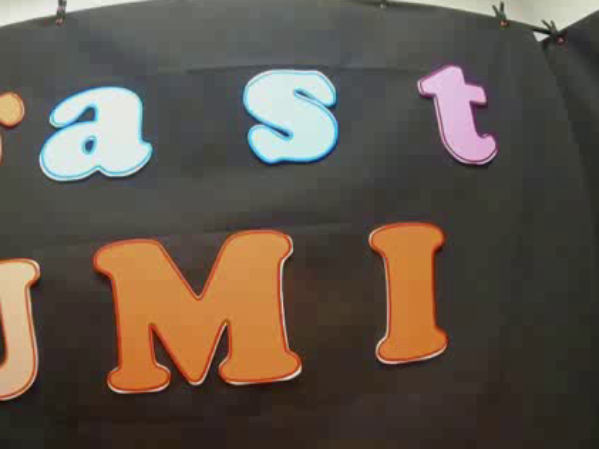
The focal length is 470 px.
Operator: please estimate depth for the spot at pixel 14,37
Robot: roughly 969 mm
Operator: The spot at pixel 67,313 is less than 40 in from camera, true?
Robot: yes
